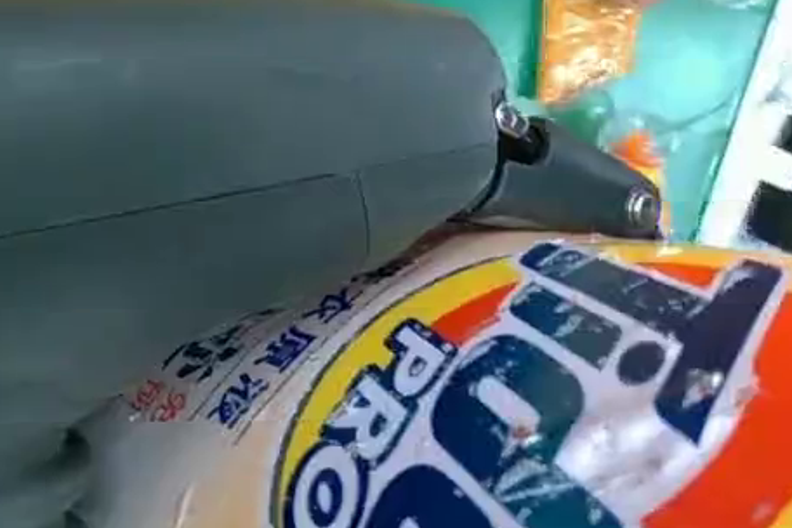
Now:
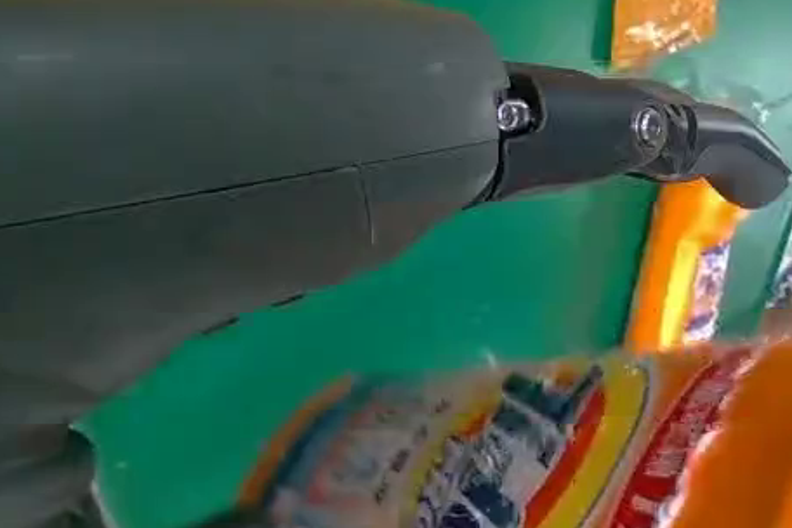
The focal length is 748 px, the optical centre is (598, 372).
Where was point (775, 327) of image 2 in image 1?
hidden
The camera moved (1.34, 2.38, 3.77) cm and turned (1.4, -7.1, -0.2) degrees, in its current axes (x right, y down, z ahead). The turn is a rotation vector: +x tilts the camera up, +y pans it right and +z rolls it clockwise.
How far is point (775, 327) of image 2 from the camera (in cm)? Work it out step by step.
Same point in image 1: hidden, so can't triangulate
Depth by eye ~ 103.0 cm
